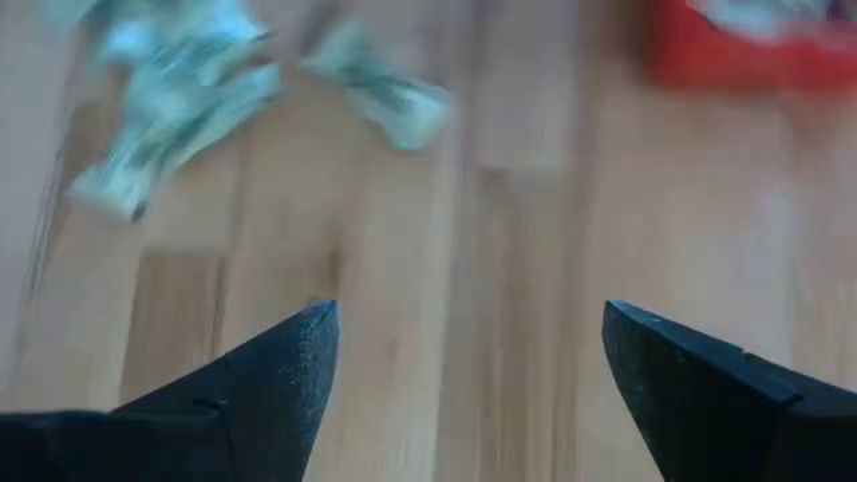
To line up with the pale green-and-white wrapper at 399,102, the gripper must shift left.
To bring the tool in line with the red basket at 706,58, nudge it right.
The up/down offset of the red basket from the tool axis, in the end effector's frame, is six centimetres up.
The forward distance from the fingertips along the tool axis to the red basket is seven centimetres.
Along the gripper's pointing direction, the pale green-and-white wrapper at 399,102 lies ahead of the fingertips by nine centimetres.
